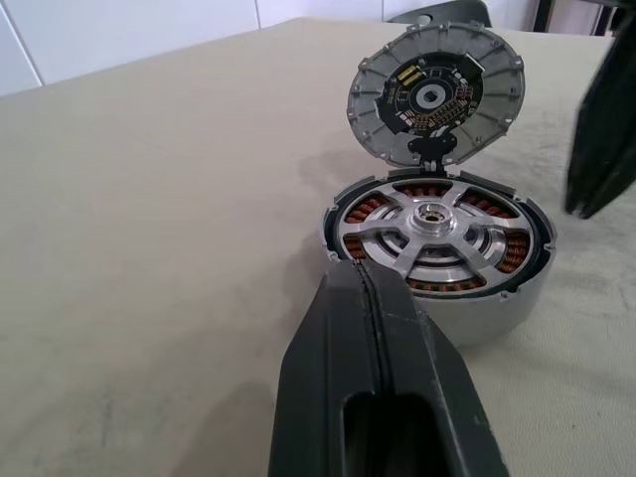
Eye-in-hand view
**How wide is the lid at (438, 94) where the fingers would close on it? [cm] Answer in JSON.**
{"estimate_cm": 7.8}

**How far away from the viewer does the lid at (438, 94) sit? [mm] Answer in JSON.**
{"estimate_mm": 183}

